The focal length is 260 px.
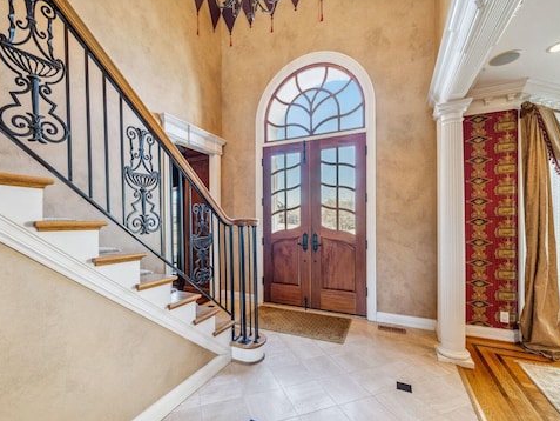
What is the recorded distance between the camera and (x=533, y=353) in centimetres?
242

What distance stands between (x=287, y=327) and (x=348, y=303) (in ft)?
2.84

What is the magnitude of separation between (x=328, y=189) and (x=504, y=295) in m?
2.13

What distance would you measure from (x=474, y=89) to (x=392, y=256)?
6.18 feet

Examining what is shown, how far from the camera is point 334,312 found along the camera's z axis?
11.0 feet

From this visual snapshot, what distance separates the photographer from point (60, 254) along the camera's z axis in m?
1.15

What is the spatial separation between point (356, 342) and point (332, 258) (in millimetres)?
1065

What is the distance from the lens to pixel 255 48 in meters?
3.94

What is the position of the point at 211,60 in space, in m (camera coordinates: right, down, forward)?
(-1.00, -2.18, 3.94)

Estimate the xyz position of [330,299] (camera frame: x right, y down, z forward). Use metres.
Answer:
(0.65, 1.16, 3.38)

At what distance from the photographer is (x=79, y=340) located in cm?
122

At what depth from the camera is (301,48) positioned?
12.0ft

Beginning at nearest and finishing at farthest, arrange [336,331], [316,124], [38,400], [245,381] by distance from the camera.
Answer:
[38,400], [245,381], [336,331], [316,124]

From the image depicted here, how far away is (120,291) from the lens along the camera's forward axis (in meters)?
1.38

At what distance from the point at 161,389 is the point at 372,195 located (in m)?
2.79

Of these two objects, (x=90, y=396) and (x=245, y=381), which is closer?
(x=90, y=396)

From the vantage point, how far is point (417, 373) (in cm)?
210

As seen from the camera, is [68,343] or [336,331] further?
[336,331]

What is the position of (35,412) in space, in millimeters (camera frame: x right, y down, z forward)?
(-1048, 866, 1067)

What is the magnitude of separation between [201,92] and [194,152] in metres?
0.83

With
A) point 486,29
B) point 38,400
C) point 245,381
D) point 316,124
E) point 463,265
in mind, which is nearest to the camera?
point 38,400

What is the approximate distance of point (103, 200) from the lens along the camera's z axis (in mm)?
2389

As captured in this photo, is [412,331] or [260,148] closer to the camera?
[412,331]
